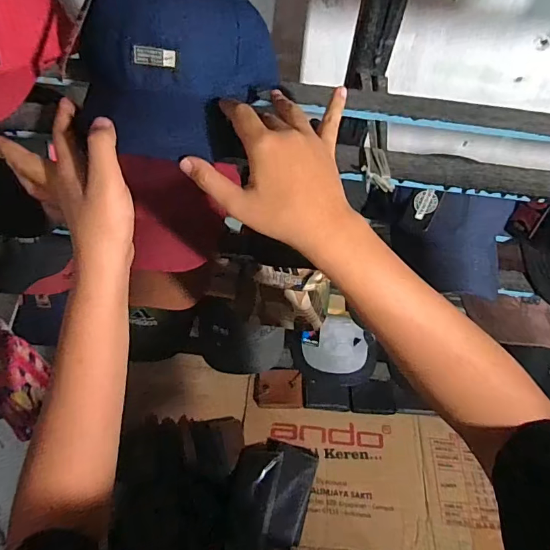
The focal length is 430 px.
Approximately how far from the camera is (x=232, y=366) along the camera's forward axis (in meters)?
0.860

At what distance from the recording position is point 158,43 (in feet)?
1.263

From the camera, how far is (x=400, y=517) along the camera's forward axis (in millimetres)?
932

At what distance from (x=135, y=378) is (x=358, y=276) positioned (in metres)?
0.857

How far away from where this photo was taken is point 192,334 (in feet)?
2.914

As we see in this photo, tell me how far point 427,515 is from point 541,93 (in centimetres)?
87.0

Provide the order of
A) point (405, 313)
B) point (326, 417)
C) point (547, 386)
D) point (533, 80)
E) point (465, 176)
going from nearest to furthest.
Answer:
point (405, 313) → point (465, 176) → point (533, 80) → point (547, 386) → point (326, 417)

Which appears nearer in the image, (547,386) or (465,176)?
(465,176)

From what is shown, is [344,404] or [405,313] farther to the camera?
[344,404]

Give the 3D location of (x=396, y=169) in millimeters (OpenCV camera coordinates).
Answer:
(120, -105, 424)

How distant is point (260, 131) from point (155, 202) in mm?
337

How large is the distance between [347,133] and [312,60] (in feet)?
0.725

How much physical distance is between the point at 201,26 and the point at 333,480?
919mm

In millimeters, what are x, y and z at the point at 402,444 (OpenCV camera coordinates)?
(308, 408, 1032)

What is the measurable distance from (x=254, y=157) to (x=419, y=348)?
0.213 metres

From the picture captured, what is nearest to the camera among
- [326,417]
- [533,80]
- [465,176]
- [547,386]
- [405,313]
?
[405,313]

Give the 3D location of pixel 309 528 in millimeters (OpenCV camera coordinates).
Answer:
(71, 529, 894)

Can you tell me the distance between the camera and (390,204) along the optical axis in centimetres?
57.3

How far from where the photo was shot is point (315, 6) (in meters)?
0.687

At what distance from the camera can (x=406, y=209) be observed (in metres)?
0.556

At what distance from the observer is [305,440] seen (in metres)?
1.014

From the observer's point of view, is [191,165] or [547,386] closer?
[191,165]

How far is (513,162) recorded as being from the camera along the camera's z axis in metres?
0.826
